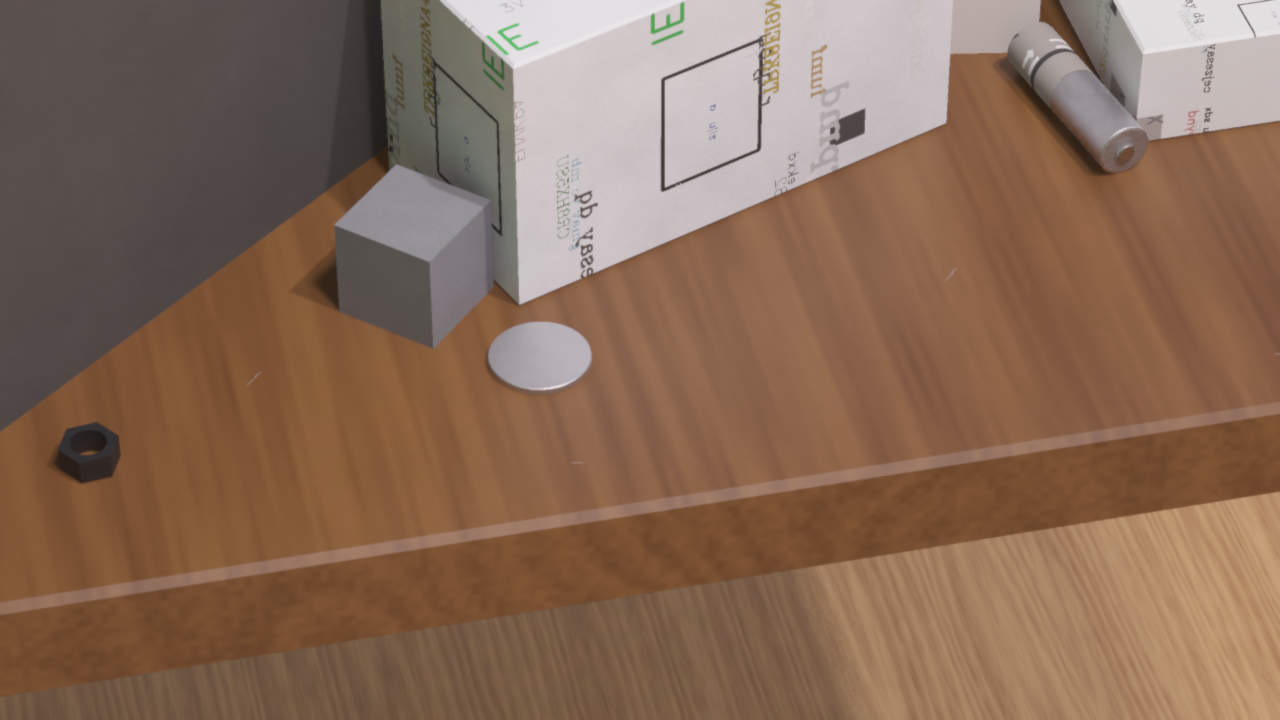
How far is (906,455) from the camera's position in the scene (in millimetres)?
1023

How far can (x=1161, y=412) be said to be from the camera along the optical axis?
40.72 inches

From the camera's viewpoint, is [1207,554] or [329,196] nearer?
[329,196]

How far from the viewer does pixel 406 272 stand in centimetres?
104.1

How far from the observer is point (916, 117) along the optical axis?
1.11 metres

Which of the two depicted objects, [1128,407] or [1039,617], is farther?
[1039,617]

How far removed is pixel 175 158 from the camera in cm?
104.1

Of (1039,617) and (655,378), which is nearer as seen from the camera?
(655,378)

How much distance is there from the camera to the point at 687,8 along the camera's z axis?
1039 mm

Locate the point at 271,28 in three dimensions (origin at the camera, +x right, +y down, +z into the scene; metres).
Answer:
(-0.090, -0.081, 1.050)

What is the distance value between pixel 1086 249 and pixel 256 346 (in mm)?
209

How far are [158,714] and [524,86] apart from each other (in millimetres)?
866

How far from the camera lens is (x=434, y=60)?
41.44 inches

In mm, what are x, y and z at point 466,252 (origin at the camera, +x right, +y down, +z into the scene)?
(-42, -26, 1050)

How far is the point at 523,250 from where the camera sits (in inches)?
41.48

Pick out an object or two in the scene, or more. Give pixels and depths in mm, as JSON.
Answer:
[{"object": "cube", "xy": [414, 256], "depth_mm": 1036}, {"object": "coin", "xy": [539, 358], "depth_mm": 1046}]

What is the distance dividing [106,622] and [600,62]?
0.18 meters

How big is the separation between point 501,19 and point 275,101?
69 mm
